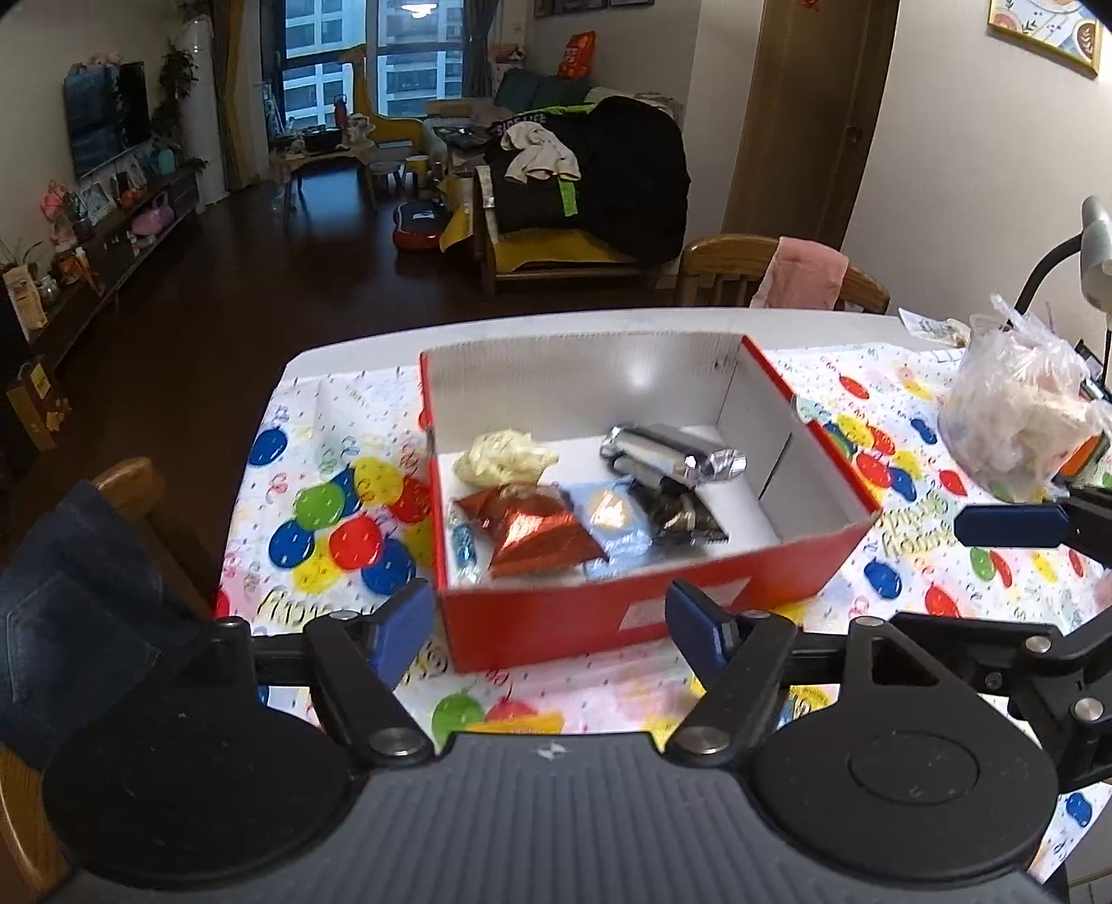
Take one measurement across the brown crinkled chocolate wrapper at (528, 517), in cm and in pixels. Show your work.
Real size: about 6.3 cm
Edge pixels: (523, 483), (538, 571)
Size in pixels = sqrt((538 - 523)^2 + (571 - 483)^2) = 89 px
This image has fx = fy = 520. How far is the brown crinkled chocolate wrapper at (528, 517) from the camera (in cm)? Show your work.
Depth = focal length * real size / size in pixels = 520 * 6.3 / 89 = 36.8 cm
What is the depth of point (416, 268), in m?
2.302
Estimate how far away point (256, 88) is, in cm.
304.4
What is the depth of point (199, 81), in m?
2.550
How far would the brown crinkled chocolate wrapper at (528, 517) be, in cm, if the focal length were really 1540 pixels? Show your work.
Depth = focal length * real size / size in pixels = 1540 * 6.3 / 89 = 109.0 cm
